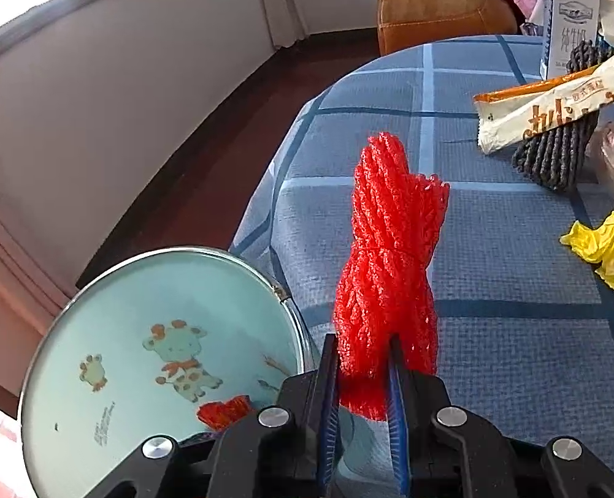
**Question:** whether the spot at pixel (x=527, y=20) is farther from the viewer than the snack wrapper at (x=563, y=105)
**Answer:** Yep

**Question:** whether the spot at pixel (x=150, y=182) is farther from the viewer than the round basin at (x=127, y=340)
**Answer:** Yep

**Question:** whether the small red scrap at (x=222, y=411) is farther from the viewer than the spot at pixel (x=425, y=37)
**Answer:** Nope

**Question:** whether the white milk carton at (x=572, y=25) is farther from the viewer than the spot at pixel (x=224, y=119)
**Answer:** Nope

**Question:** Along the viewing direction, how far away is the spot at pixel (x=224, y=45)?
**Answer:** 178.4 centimeters

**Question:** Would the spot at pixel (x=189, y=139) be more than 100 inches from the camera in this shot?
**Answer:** Nope

